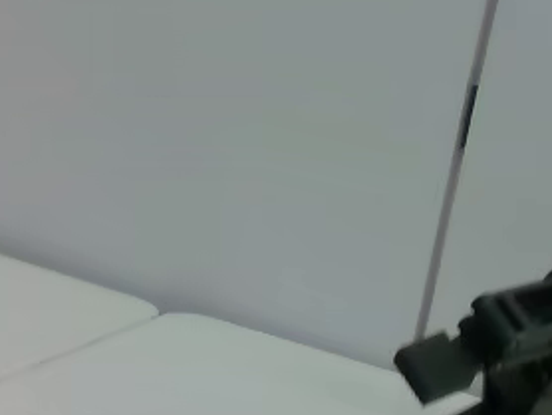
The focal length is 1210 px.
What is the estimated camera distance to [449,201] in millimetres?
821

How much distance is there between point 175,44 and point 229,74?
4.8cm

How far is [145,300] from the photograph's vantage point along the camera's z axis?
2.993ft

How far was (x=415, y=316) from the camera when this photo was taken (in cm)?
84.0

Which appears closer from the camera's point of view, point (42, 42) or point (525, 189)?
point (525, 189)

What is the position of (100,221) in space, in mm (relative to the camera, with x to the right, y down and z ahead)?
(-134, 11, 921)

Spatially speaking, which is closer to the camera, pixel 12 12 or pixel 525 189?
pixel 525 189

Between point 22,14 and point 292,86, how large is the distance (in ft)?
0.745

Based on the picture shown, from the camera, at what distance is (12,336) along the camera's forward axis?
75.9 centimetres

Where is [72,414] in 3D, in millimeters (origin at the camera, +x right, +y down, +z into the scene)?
(-110, 112, 658)

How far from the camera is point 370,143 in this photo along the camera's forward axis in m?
0.835

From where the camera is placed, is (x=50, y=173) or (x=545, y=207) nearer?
(x=545, y=207)

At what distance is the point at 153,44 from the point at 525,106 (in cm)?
27.4

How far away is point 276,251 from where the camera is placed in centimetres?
87.1

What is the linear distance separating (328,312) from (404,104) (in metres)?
0.159

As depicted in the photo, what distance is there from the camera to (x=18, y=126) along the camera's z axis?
93.7 centimetres

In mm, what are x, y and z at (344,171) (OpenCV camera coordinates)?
(48, -25, 845)

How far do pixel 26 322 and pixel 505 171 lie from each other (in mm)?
330

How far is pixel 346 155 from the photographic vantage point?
0.843m

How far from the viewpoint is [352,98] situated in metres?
0.835

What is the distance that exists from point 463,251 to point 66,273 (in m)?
0.311
